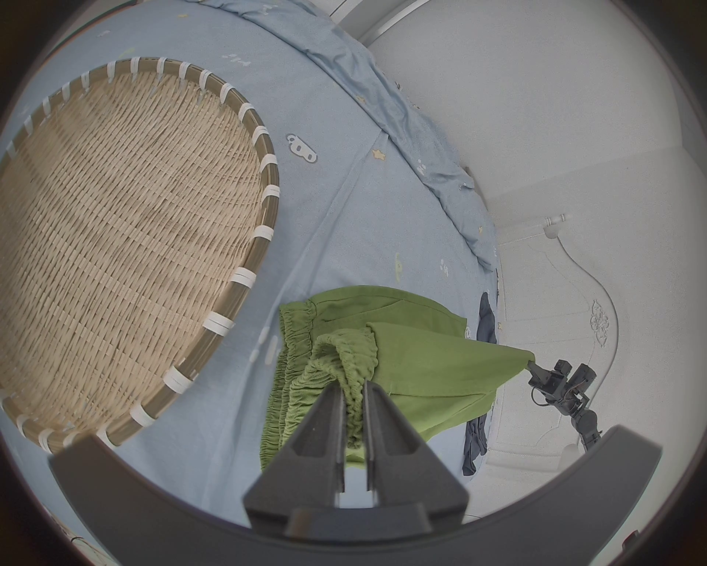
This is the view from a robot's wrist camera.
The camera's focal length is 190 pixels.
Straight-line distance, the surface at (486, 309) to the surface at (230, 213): 783 mm.
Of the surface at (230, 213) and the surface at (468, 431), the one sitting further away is the surface at (468, 431).
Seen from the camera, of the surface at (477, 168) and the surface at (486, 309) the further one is the surface at (477, 168).
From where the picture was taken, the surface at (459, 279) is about 518 mm away.
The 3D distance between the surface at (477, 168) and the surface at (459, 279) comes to 1335 mm.
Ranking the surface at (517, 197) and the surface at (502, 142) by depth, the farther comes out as the surface at (517, 197).
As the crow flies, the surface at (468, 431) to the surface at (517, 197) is 1694 mm.
